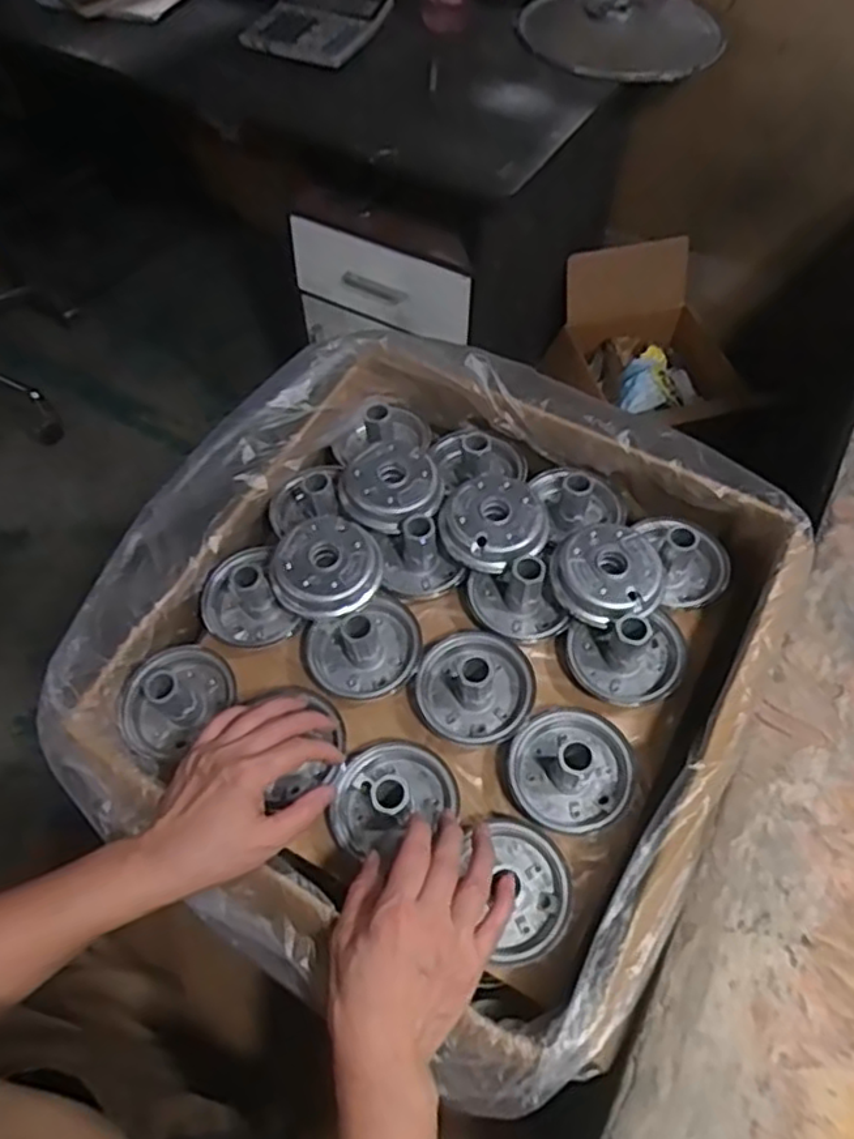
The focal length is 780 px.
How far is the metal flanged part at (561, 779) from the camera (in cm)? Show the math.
Endpoints: (504, 769), (634, 769)
Physical size ≈ 9.5 cm
Apparent size = 634 − 504 = 130 px
Distance from the camera = focal length × physical size / apparent size = 780 × 9.5 / 130 = 57.0 cm
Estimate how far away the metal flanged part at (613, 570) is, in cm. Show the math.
Endpoints: (549, 575), (664, 575)
Physical size ≈ 9.4 cm
Apparent size = 664 − 549 = 115 px
Distance from the camera = focal length × physical size / apparent size = 780 × 9.4 / 115 = 63.8 cm
